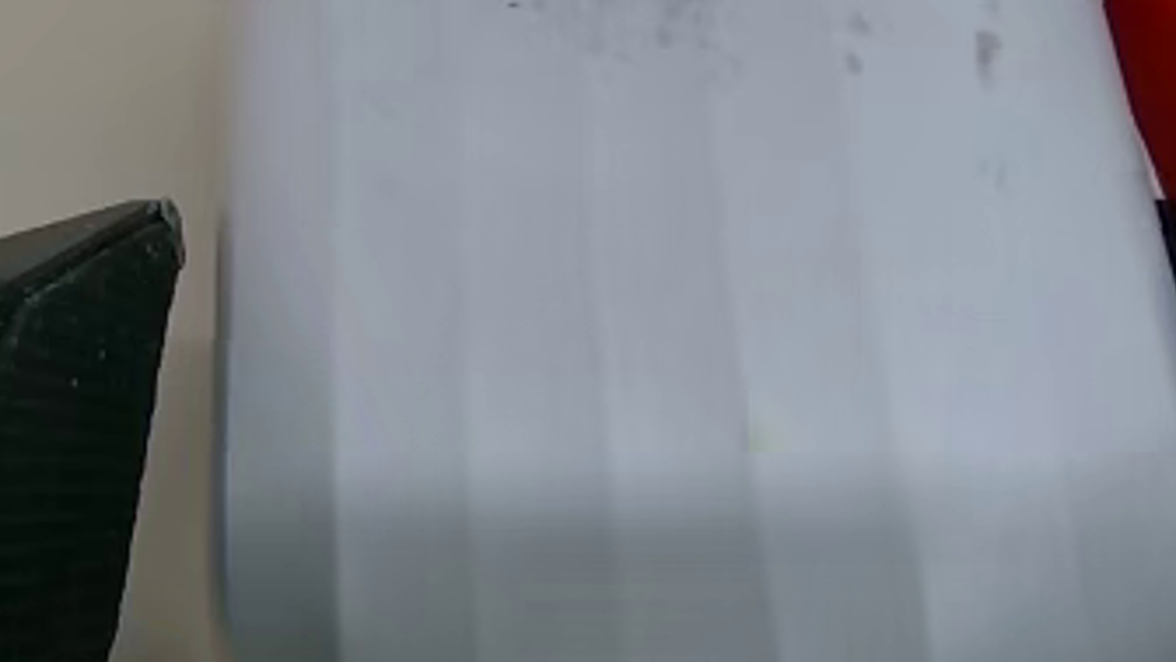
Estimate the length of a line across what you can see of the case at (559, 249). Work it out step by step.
True size: about 5.7 cm
Opposite edges: (221, 295), (1154, 169)
Apparent size = sqrt((1154 - 221)^2 + (295 - 169)^2) = 941 px
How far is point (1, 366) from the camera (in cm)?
7.3
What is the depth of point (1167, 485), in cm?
7.1
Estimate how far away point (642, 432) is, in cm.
7.3
